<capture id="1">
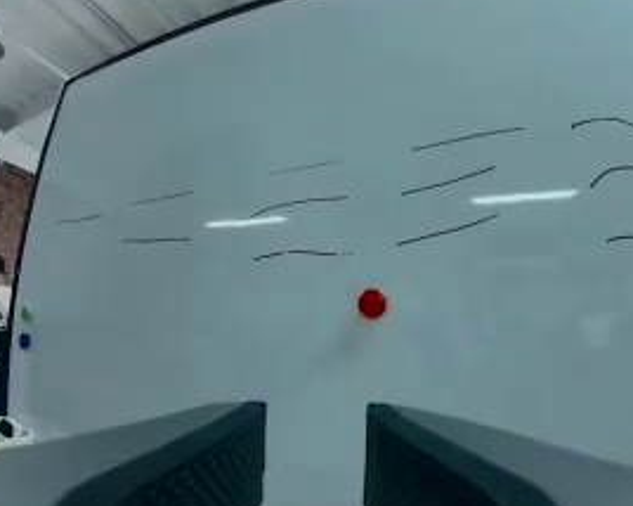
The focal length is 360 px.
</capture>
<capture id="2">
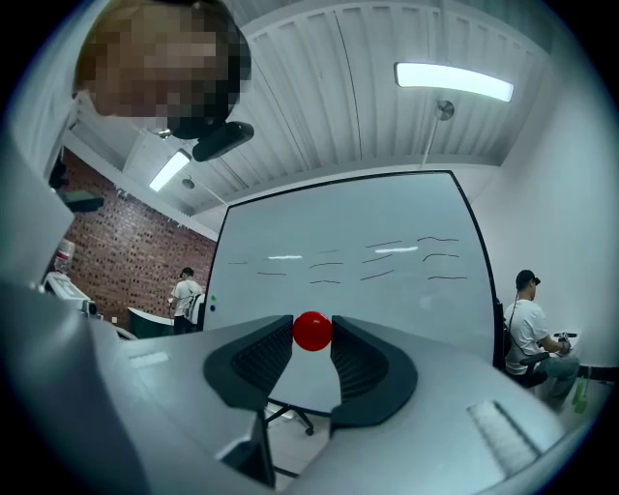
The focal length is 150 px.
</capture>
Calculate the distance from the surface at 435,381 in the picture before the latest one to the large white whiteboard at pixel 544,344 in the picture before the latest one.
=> Best guess: 0.109 meters.
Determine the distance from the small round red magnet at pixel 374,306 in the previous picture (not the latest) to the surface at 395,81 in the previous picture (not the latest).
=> They're about 0.270 meters apart.
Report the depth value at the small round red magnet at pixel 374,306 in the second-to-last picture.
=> That's 0.355 meters.
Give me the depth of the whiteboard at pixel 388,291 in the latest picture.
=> I'd say 0.416 meters.
